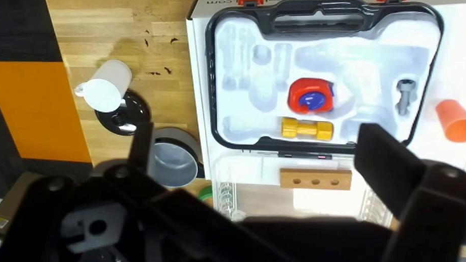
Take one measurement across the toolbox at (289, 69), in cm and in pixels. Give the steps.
Actual size ≈ 28.3 cm
Endpoints: (208, 73), (433, 64)
Size in pixels = √((433 − 208)² + (73 − 64)²) = 225 px
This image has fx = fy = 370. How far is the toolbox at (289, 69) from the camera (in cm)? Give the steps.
Distance from the camera = focal length × actual size / size in pixels = 370 × 28.3 / 225 = 46.5 cm
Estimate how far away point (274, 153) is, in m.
0.60
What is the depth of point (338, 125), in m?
0.53
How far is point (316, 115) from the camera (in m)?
0.53
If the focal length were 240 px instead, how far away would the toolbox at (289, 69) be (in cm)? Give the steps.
Distance from the camera = focal length × actual size / size in pixels = 240 × 28.3 / 225 = 30.2 cm
